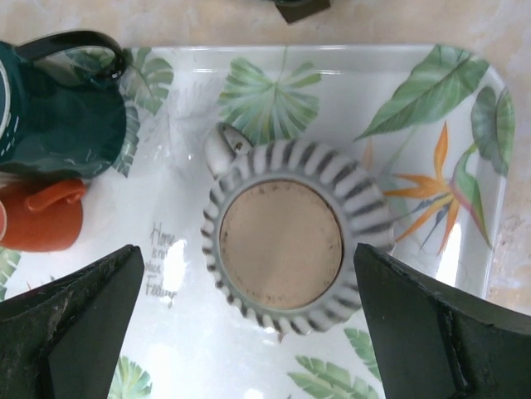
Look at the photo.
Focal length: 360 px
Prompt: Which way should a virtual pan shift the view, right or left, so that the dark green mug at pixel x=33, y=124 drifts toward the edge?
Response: right

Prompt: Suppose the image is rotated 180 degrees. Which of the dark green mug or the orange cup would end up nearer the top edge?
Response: the orange cup

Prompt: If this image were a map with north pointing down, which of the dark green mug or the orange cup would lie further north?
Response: the orange cup

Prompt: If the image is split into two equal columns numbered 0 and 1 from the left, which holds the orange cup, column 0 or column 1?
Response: column 0

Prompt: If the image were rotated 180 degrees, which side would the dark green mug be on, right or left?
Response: right

